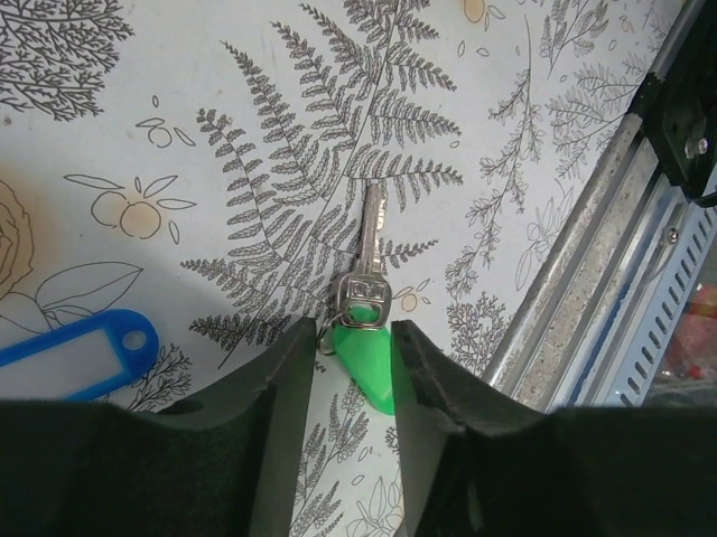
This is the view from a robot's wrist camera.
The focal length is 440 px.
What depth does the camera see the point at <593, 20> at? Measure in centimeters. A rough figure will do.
22 cm
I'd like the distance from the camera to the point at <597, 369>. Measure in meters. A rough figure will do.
0.24 m
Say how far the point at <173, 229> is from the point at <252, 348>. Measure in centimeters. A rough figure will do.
4 cm
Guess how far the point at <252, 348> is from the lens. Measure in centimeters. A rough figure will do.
14 cm
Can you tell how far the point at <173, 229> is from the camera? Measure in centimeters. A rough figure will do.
13 cm
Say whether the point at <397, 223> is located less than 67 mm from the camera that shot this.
no
